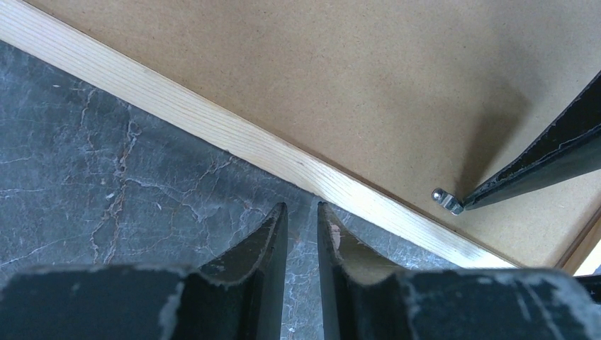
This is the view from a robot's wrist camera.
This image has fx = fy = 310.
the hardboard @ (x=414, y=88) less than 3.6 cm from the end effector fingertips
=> No.
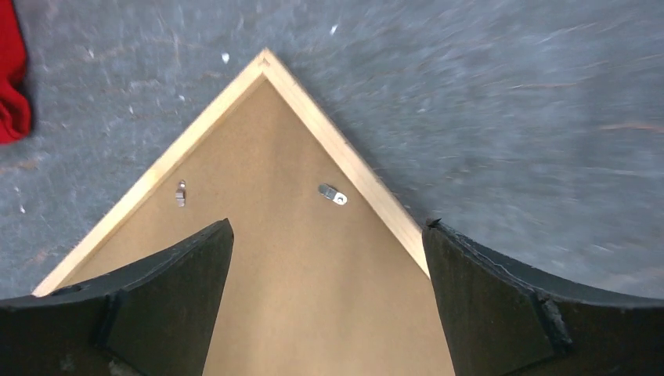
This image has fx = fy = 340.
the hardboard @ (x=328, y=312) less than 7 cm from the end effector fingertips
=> No.
